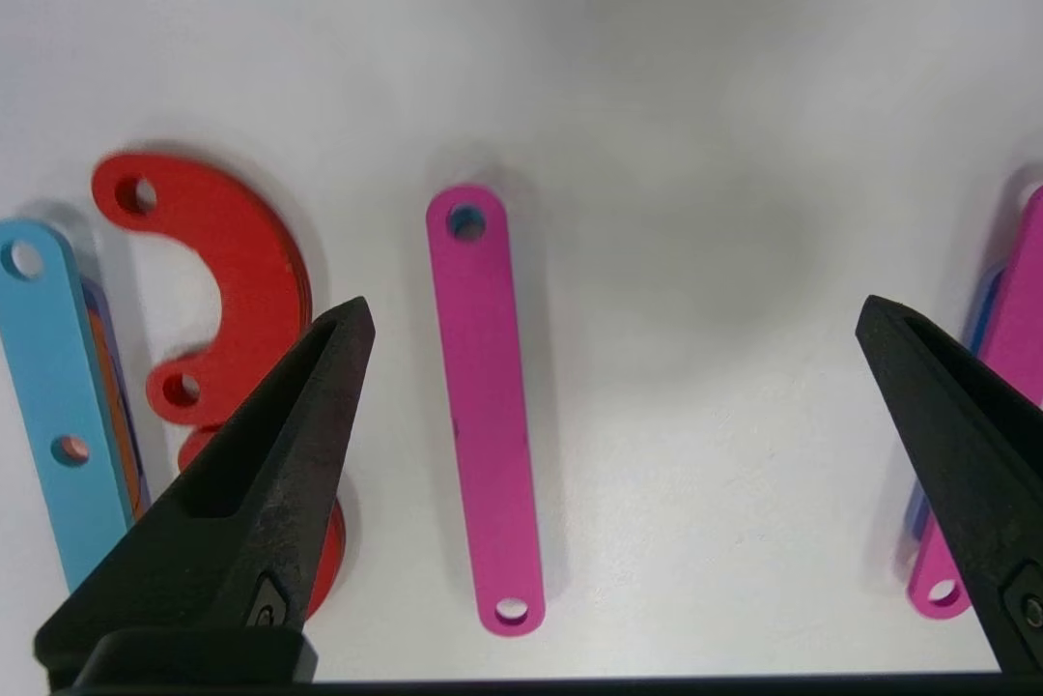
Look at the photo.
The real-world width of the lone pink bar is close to 20 mm.
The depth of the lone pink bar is 163 mm.
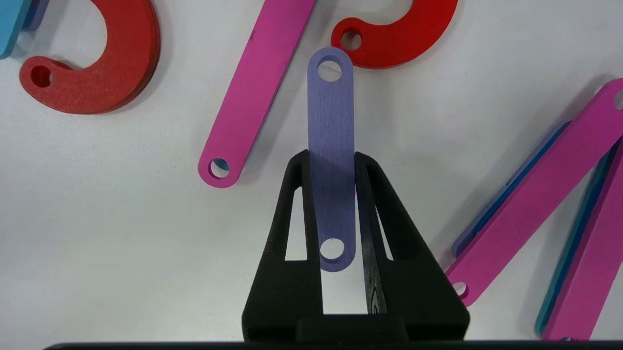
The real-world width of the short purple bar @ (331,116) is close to 18 mm.
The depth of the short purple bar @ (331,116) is 123 mm.
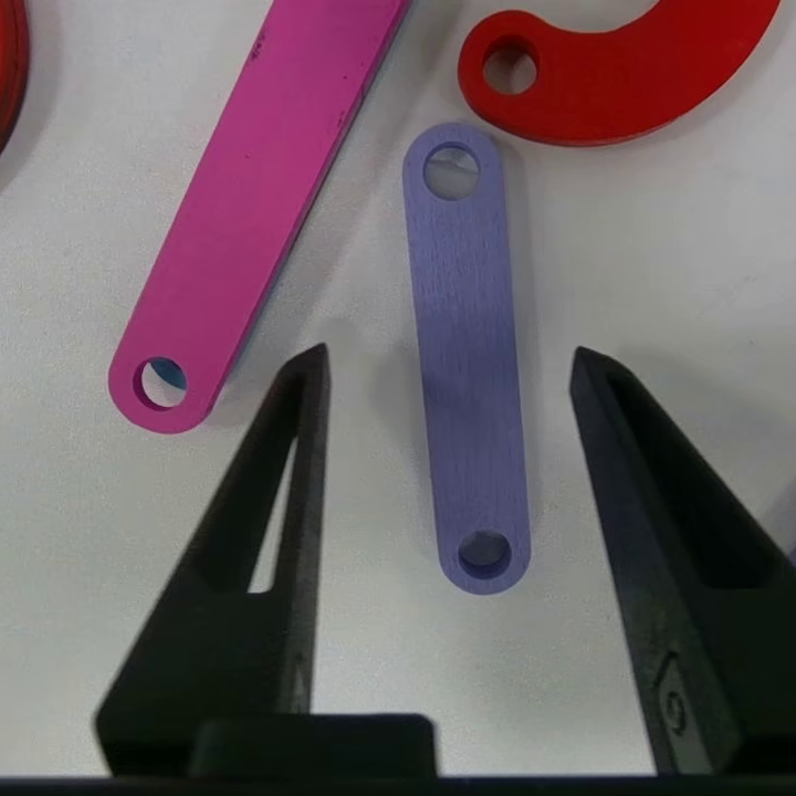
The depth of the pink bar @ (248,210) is 123 mm.
